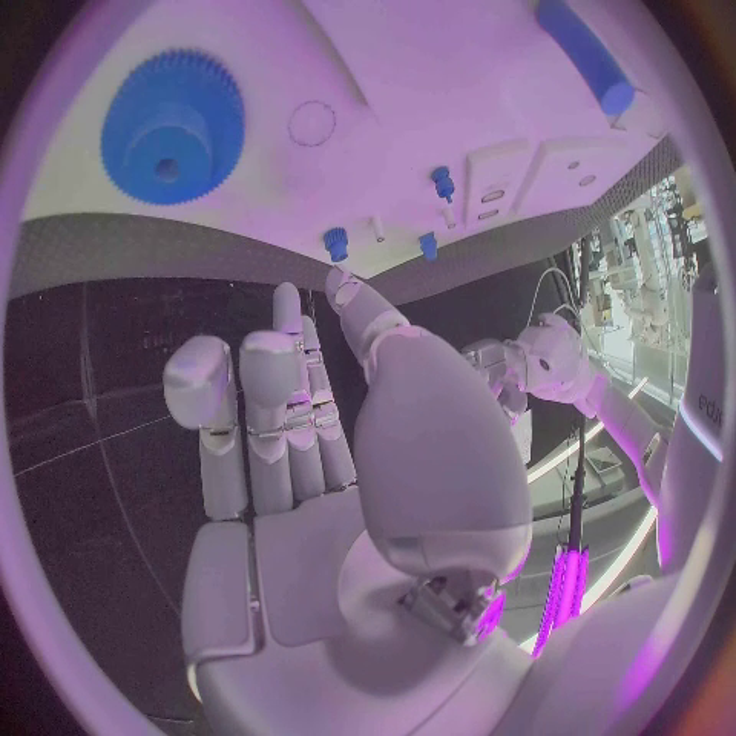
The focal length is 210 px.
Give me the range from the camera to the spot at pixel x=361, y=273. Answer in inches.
The camera is 12.1 inches from the spot at pixel x=361, y=273.
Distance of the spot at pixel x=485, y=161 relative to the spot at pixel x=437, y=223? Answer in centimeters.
Looks like 9.9 centimeters.
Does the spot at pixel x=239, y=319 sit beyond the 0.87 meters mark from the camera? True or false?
False.
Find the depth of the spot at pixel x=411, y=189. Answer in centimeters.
Roughly 14.0 centimeters.
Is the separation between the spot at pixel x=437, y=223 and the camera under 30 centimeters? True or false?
True.
